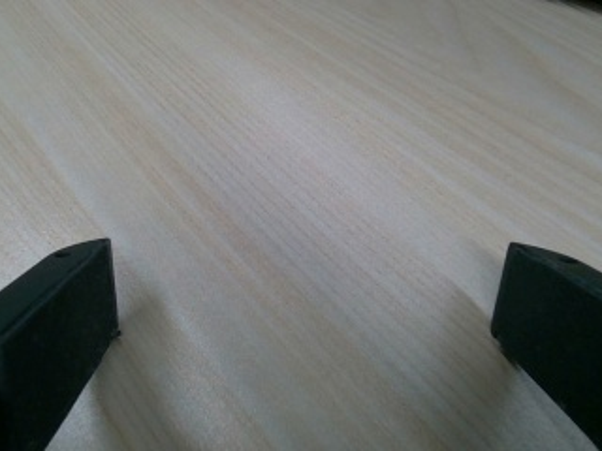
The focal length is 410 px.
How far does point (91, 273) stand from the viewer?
7.1cm

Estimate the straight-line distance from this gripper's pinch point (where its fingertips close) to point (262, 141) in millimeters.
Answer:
36

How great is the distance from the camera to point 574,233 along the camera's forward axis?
11.5 centimetres

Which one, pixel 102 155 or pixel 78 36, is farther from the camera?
pixel 78 36

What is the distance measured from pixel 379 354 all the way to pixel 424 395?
0.041 ft

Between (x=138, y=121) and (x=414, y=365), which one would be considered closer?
(x=414, y=365)

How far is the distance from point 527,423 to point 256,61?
126mm

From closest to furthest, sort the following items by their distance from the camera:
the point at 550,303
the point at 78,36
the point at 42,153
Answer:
the point at 550,303 < the point at 42,153 < the point at 78,36

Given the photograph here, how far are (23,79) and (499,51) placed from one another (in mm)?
163

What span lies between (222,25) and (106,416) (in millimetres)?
130

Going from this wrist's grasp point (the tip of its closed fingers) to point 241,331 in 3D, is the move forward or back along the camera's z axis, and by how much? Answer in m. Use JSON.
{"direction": "back", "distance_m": 0.018}

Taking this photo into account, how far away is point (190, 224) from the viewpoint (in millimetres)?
107

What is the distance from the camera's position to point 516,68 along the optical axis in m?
0.14

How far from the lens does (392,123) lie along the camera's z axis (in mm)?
129

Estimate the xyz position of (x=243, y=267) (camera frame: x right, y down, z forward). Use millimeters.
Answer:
(-15, 11, 102)

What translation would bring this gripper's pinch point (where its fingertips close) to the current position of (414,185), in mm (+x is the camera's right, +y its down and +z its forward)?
(34, -20, 6)

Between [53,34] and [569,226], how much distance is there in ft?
0.58

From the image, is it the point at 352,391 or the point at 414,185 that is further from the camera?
the point at 414,185

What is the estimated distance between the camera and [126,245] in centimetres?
10.2

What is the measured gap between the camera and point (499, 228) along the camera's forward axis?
0.11 m

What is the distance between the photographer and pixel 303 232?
0.11 meters

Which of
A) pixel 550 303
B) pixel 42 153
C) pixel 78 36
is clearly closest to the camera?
pixel 550 303

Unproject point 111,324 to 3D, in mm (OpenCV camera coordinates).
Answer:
(-41, 22, 85)

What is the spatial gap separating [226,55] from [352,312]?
9.6cm

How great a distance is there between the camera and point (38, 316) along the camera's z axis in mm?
57

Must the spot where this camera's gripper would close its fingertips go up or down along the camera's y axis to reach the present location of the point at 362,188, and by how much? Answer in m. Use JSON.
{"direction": "up", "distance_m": 0.019}

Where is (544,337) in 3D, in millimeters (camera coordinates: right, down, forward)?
(44, 20, 78)
